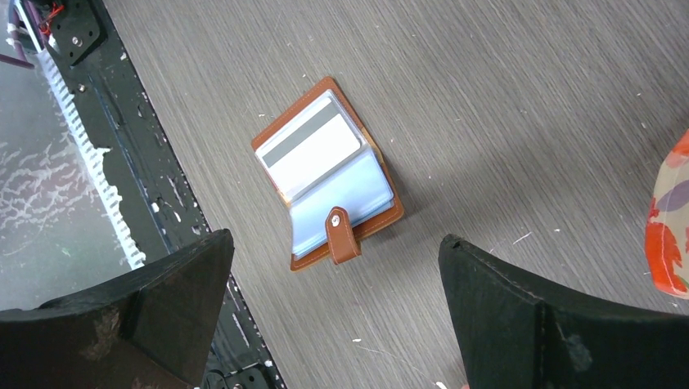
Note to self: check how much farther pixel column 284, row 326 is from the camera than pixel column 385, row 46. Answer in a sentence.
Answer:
Pixel column 284, row 326 is farther from the camera than pixel column 385, row 46 by 5 cm.
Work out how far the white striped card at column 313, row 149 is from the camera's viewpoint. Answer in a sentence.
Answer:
The z-distance from the camera to the white striped card at column 313, row 149 is 32 cm.
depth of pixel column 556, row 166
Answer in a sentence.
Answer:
From the lens, pixel column 556, row 166 is about 26 cm away.
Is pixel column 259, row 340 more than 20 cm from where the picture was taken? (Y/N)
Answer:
Y
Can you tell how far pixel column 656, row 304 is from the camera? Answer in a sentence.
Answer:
The camera is separated from pixel column 656, row 304 by 25 cm.
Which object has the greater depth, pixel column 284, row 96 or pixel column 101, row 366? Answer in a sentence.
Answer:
Comparing pixel column 101, row 366 and pixel column 284, row 96, the more distant object is pixel column 284, row 96.
